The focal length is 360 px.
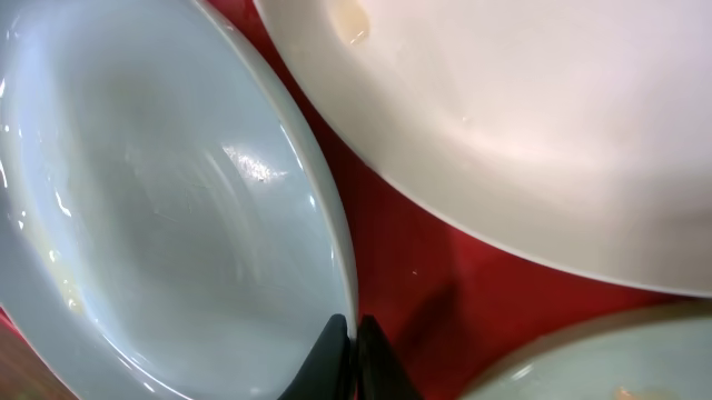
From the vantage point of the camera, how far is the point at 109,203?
5.27 inches

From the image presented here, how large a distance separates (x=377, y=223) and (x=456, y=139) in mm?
34

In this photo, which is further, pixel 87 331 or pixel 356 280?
pixel 87 331

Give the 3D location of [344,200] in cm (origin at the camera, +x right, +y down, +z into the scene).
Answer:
(-0.3, 0.1, 10.9)

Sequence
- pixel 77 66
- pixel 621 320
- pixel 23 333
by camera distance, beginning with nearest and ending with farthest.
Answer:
pixel 621 320, pixel 77 66, pixel 23 333

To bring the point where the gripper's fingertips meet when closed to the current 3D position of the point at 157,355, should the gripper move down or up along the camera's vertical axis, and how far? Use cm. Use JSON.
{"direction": "down", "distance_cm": 2.7}

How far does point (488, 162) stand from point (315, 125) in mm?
49

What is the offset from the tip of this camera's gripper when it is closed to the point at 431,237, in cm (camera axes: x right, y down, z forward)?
(2.3, -2.4, 1.1)

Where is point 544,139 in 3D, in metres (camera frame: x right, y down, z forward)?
(0.048, -0.015, 0.090)

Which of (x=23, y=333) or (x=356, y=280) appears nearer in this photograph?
(x=356, y=280)

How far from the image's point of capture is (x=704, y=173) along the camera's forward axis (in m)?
0.081

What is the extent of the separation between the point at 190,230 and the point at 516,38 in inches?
4.45

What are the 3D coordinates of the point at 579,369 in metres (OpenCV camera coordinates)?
(0.061, 0.046, 0.097)

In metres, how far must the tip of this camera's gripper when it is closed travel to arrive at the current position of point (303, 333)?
0.029

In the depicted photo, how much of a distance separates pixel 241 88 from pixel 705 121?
11.2 centimetres

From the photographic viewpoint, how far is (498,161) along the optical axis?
0.307ft

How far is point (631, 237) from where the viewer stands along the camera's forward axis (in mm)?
88

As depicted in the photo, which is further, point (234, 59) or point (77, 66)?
point (77, 66)

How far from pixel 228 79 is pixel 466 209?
0.075m

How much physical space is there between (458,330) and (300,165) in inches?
2.71

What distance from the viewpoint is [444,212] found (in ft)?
0.310

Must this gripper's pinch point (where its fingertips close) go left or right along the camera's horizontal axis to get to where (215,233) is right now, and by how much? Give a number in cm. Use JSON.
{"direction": "left", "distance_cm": 4.5}

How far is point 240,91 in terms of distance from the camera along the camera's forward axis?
0.102 meters

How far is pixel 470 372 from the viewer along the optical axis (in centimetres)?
11.2

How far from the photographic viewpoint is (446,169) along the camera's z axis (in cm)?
9.5

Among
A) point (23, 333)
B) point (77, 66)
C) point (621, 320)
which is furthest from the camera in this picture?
point (23, 333)

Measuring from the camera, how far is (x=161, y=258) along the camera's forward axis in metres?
0.131
